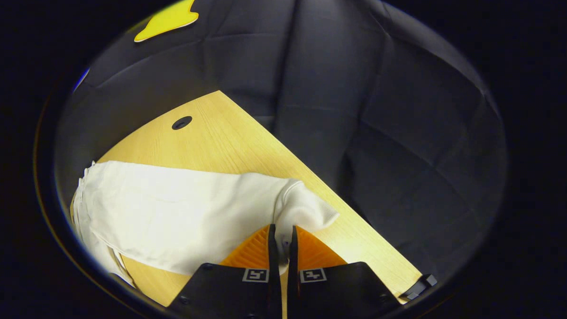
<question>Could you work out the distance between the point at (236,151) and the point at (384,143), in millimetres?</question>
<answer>401 millimetres</answer>
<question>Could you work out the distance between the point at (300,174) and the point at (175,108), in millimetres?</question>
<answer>418 millimetres</answer>
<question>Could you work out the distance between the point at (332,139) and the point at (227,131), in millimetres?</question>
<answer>357 millimetres</answer>
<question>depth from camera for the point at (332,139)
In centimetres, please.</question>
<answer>49.4 centimetres</answer>
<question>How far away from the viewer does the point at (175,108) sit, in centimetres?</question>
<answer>34.1 centimetres</answer>
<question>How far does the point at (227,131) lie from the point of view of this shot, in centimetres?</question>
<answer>25.7 centimetres</answer>
